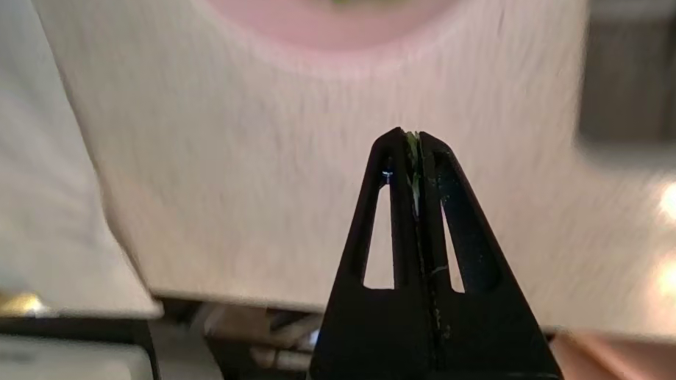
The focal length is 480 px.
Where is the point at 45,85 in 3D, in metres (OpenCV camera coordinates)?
(-0.154, -0.056, 0.255)

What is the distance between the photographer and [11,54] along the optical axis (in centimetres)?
25.0

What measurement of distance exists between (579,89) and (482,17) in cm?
5.4

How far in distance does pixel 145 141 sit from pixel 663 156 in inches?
10.06

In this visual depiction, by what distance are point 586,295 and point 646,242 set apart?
0.129 ft

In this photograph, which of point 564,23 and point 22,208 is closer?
point 564,23

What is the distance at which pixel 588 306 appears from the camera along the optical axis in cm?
23.1

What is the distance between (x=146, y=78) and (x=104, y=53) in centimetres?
2.4

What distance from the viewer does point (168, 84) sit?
23.6 cm

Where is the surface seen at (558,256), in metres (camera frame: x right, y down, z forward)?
(0.108, 0.032, 0.225)

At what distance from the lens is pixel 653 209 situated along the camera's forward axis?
20.3cm

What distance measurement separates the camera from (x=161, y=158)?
26.0 cm

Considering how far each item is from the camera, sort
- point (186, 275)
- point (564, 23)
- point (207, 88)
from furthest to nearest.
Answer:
1. point (186, 275)
2. point (207, 88)
3. point (564, 23)

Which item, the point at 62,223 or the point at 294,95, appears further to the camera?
the point at 62,223

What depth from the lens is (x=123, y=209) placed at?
28.6 cm

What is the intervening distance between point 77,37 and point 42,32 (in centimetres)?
2.0

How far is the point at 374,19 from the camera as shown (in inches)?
7.30

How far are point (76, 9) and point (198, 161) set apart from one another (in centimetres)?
9.2

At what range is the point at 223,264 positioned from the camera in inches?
11.47

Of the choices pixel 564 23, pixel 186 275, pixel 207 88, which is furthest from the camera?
pixel 186 275

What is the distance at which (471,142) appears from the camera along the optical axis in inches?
8.43

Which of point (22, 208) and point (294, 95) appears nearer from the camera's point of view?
point (294, 95)

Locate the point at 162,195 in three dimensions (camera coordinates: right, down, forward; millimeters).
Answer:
(-99, 3, 274)
